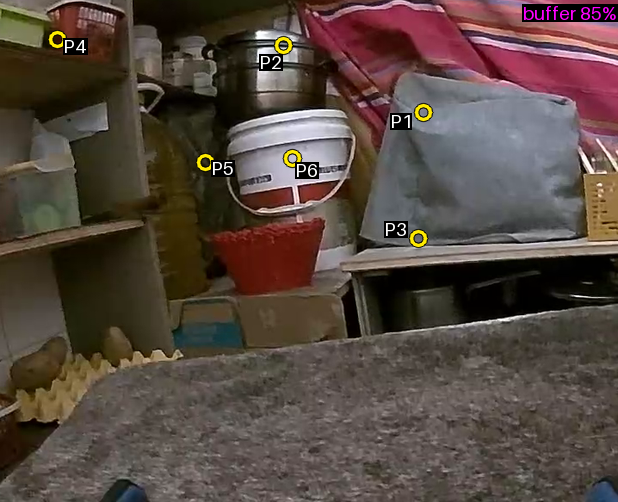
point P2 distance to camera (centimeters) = 120.8
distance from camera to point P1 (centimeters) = 108.3
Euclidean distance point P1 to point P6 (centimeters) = 30.9
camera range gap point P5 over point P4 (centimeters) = 53.6
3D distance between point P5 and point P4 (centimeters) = 58.2
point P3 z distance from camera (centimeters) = 116.6
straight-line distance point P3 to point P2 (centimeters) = 55.8
